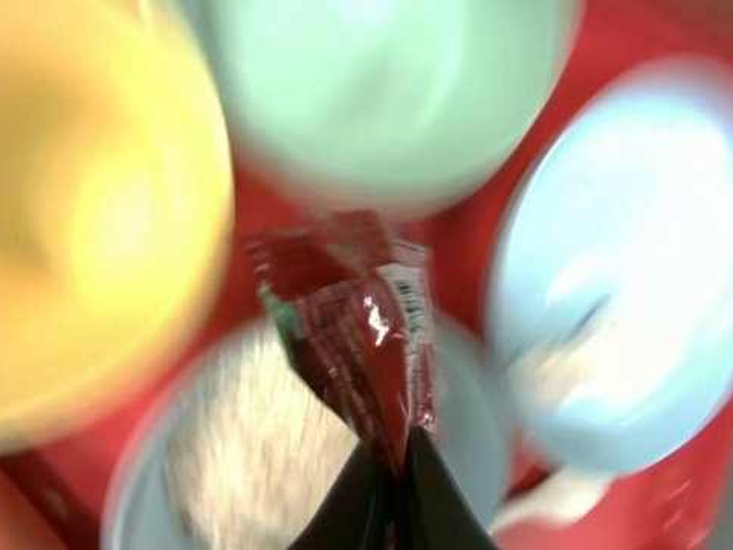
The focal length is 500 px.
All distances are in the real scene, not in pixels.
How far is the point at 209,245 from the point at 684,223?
0.723 feet

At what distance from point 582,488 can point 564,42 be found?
205 millimetres

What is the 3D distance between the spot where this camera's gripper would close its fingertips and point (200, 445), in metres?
0.100

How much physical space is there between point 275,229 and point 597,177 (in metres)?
0.140

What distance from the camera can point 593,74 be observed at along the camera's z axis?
0.204 meters

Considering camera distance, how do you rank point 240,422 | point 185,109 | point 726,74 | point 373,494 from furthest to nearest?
point 726,74 > point 240,422 > point 185,109 > point 373,494

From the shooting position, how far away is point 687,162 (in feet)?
0.736

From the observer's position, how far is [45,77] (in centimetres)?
13.7

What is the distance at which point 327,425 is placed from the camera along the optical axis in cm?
18.2

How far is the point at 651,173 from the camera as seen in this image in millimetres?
220

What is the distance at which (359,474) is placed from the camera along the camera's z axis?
72 mm

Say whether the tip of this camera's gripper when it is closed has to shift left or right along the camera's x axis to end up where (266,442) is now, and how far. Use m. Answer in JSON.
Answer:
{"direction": "left", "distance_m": 0.041}

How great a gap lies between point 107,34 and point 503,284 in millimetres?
156

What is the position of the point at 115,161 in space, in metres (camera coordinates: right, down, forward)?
(-0.072, -0.033, 0.147)

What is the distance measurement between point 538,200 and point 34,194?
0.171 m

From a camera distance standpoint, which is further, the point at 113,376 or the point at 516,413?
the point at 516,413

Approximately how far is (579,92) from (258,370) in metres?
0.171

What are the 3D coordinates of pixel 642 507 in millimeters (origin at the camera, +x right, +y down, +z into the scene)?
(156, 132, 267)

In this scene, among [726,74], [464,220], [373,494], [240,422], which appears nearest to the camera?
[373,494]

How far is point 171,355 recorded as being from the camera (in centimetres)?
16.4

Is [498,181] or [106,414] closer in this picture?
[106,414]

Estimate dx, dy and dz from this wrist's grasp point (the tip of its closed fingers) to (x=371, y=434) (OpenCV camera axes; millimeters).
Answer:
(-5, -7, -11)

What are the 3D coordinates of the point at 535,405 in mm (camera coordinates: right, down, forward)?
(76, 59, 217)

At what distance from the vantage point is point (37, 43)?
5.34 inches

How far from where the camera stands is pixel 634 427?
0.781 feet

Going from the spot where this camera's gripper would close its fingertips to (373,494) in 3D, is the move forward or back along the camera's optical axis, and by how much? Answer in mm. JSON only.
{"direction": "back", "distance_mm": 28}
